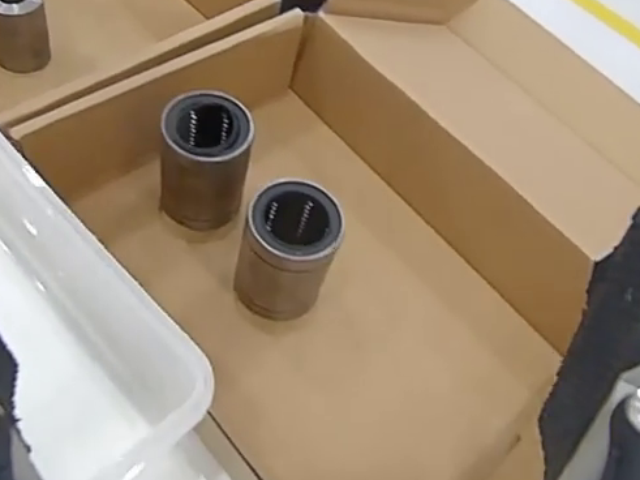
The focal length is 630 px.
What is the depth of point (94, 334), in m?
0.340
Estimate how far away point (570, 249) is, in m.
0.369
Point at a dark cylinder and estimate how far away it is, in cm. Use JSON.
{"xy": [203, 127], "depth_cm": 37.0}
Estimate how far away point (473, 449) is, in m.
0.352
